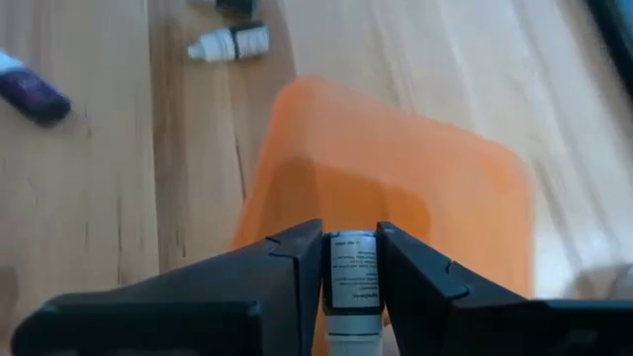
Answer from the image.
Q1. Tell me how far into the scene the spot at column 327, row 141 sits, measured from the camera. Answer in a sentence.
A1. The range from the camera to the spot at column 327, row 141 is 20.1 centimeters.

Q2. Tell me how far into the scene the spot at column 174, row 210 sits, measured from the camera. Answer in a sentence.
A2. The range from the camera to the spot at column 174, row 210 is 16.6 centimeters.

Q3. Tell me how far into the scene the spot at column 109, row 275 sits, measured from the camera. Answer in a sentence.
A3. The range from the camera to the spot at column 109, row 275 is 15.0 centimeters.

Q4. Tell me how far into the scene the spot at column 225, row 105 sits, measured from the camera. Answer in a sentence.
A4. The range from the camera to the spot at column 225, row 105 is 19.0 centimeters.

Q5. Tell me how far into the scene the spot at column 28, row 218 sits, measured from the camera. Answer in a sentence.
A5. The range from the camera to the spot at column 28, row 218 is 14.7 centimeters.

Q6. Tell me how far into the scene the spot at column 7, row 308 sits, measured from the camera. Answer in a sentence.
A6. The range from the camera to the spot at column 7, row 308 is 13.7 centimeters.

